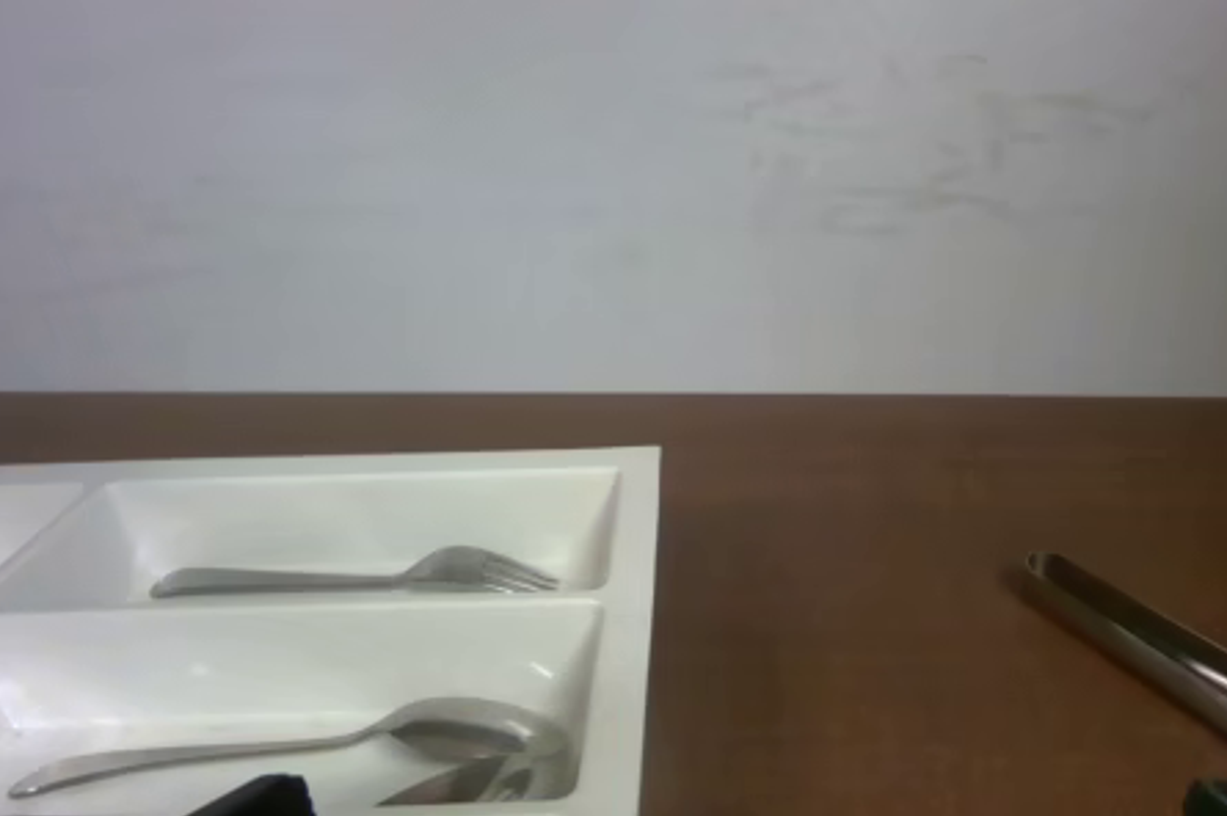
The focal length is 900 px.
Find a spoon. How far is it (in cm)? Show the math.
Location: (459, 729)
Opposite edges: (54, 762), (551, 722)
Size in pixels = √((551 - 54)² + (762 - 722)²) = 499 px
Actual size ≈ 18.2 cm
Depth = focal length × actual size / size in pixels = 900 × 18.2 / 499 = 32.8 cm
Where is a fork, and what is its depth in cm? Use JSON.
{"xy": [459, 569], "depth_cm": 42.4}
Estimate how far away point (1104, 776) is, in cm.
32.4
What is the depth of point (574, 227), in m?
0.579
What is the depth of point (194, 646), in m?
0.335
